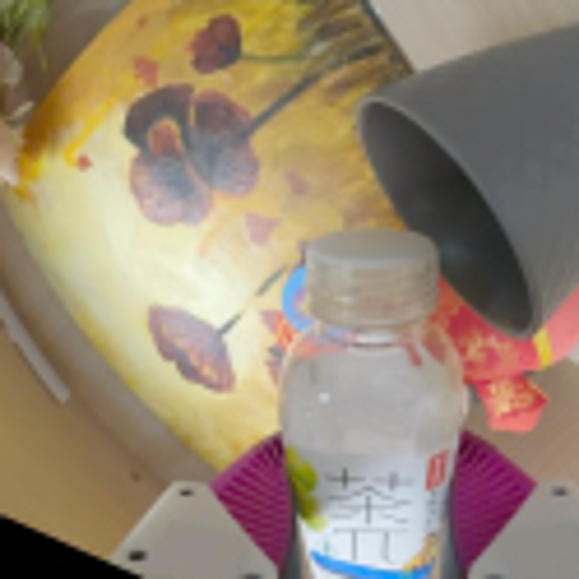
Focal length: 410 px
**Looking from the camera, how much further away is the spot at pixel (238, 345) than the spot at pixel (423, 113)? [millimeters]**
294 mm

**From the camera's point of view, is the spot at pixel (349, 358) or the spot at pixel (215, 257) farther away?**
The spot at pixel (215, 257)

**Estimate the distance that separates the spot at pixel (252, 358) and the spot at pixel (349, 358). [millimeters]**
280 mm

